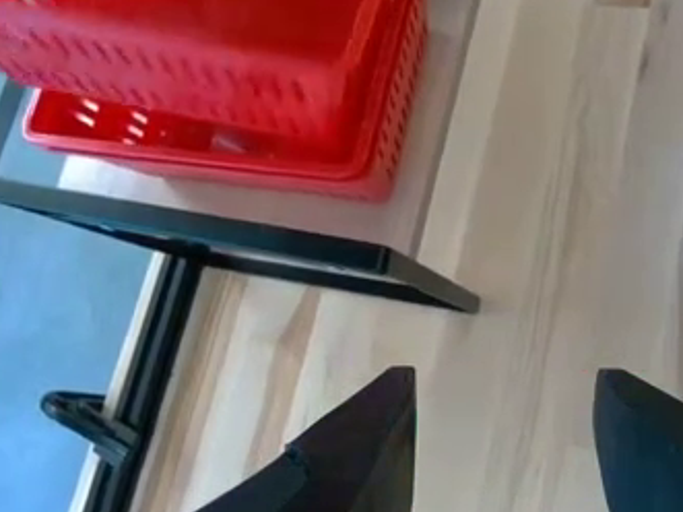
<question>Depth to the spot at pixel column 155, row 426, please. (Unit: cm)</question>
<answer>48.4 cm</answer>
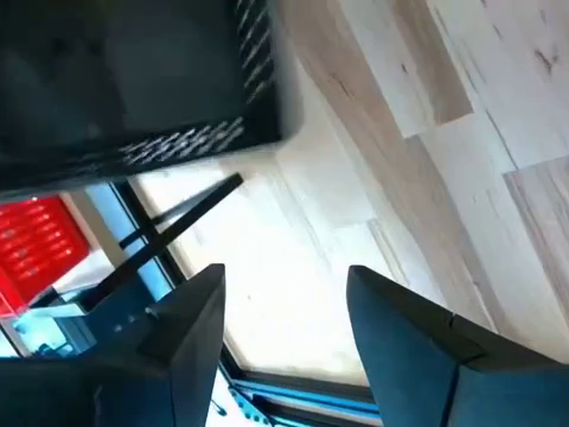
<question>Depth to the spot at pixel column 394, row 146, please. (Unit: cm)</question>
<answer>26.3 cm</answer>
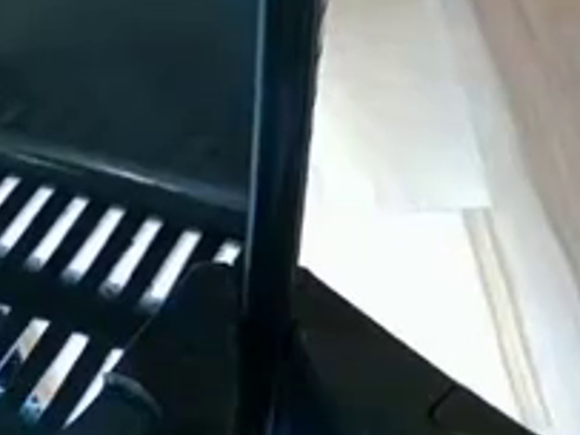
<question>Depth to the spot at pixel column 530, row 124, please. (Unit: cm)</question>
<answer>28.3 cm</answer>
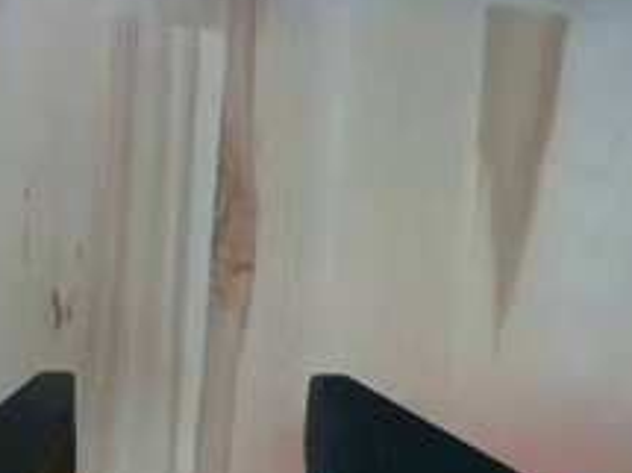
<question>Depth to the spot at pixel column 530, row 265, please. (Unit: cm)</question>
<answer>36.9 cm</answer>
